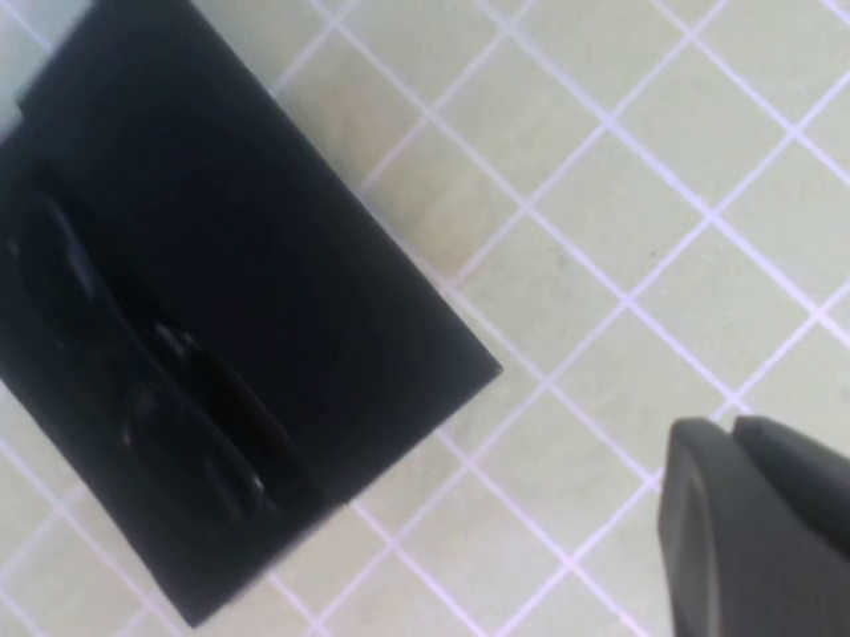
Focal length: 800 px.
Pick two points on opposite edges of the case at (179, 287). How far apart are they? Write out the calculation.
Real size ~ 13.1 cm
Endpoints: (30, 414), (325, 164)
Apparent size = sqrt((325 - 30)**2 + (414 - 164)**2) = 387 px
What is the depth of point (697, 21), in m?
0.283
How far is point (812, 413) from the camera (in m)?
0.276
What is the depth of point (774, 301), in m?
0.279
